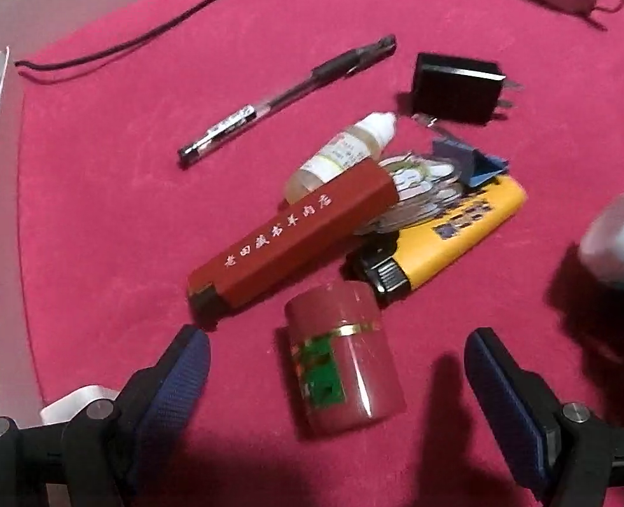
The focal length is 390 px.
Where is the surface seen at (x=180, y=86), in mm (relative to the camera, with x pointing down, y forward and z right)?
(-94, 201, -77)

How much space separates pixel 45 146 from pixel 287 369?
188mm

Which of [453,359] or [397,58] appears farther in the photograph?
[397,58]

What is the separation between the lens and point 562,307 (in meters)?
0.131

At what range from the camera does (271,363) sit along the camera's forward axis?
12.8cm

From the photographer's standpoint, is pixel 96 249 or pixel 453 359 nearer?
pixel 453 359

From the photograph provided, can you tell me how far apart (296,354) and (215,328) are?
1.54 inches

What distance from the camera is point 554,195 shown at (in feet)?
0.513

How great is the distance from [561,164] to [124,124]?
0.232 meters

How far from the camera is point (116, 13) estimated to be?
0.264 m

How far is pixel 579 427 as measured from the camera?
0.199 feet

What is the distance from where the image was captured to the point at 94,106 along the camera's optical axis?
198 millimetres

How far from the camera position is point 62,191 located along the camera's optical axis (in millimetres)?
167

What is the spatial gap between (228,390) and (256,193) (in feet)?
0.265

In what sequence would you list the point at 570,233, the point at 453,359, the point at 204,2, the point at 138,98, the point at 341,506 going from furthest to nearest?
the point at 204,2
the point at 138,98
the point at 570,233
the point at 453,359
the point at 341,506

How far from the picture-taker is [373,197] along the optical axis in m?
0.124

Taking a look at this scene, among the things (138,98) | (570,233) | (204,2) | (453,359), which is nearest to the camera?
(453,359)

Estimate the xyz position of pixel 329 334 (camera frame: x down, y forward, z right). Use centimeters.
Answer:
(2.2, 10.3, 0.5)

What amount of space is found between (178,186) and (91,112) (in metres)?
0.095

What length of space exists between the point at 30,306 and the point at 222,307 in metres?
0.093

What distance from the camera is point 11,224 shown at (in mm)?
147

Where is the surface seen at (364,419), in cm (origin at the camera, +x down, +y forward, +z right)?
(4.3, 9.5, 1.3)

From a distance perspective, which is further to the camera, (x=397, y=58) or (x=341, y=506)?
(x=397, y=58)
